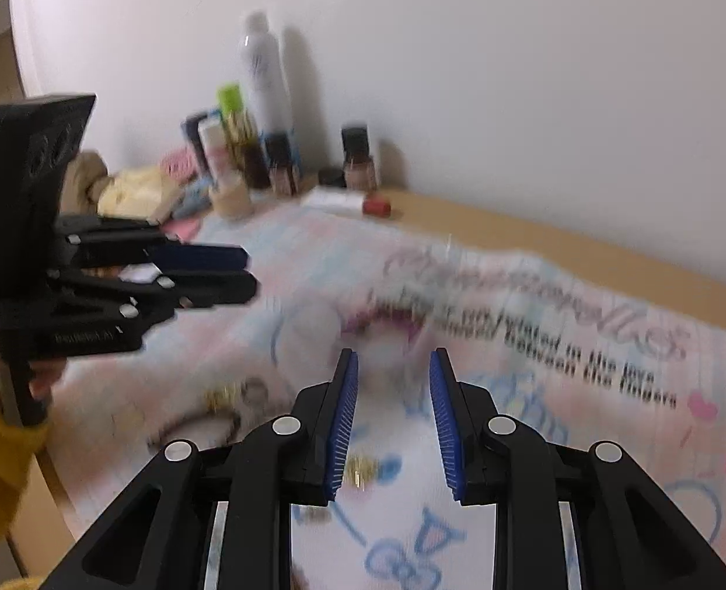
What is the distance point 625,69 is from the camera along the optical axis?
201 mm

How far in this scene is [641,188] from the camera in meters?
0.259

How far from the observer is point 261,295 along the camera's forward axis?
313mm

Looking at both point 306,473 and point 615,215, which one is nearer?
point 306,473

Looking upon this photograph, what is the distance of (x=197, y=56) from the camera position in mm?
448

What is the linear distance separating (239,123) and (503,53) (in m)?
0.327

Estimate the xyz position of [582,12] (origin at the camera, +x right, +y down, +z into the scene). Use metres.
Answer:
(0.182, -0.239, 0.189)

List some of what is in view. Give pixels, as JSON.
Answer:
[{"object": "purple bracelet", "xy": [387, 323]}, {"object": "mat", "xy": [698, 516]}]

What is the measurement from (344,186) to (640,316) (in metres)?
0.355

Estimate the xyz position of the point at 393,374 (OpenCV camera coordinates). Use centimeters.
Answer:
(2.0, 5.5, 24.0)

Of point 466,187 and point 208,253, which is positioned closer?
point 208,253

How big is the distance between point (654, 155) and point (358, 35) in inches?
13.10

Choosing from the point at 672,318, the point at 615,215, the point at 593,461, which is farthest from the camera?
the point at 615,215

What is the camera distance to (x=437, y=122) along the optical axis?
0.349 m

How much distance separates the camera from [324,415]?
0.084 meters

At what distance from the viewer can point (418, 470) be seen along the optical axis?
0.618 feet

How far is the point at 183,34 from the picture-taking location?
0.428m

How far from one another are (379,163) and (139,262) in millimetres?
324
